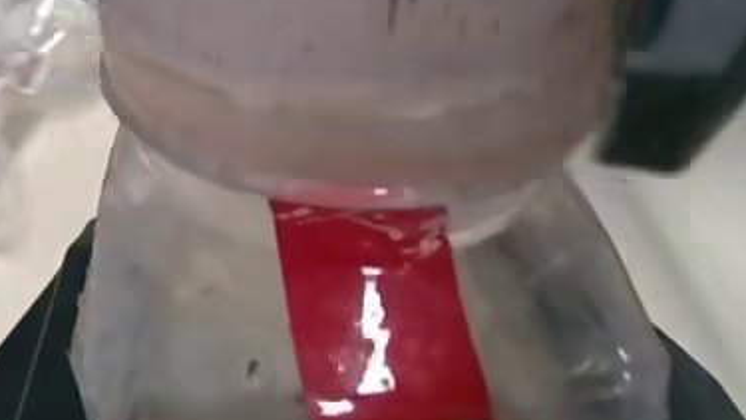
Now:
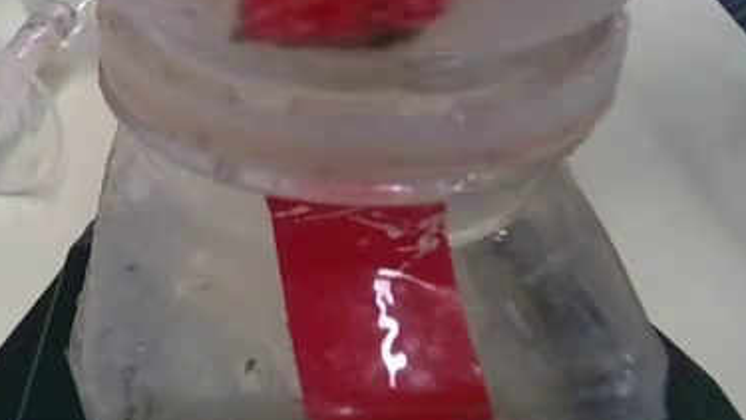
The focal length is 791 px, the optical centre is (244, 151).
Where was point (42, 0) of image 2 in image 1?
[3, 49]
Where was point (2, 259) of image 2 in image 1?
out of view
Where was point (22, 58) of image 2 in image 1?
out of view
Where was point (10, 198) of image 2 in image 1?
out of view
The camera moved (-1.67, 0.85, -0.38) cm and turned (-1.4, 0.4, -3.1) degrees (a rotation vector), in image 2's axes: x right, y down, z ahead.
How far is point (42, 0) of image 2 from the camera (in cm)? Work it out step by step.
In image 1: (3, 49)
Lens distortion: small
Without the rotation = (3, 49) rotated by (1.4, -0.4, 3.1) degrees = (2, 16)
Shift in x = 2 − 42 = -40 px
Pixels from centre = 2 − 244 = -242 px
Depth = (focal length × move right − pixels from centre × move ahead) / shift = (791 × (-1.67) − (-242) × (-0.38)) / (-40) = (-1320.97 − 91.96) / (-40) = -1412.93 / (-40) = 35.3 cm
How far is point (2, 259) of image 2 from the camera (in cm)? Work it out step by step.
In image 1: out of view, so can't triangulate
Depth ≈ 26.5 cm
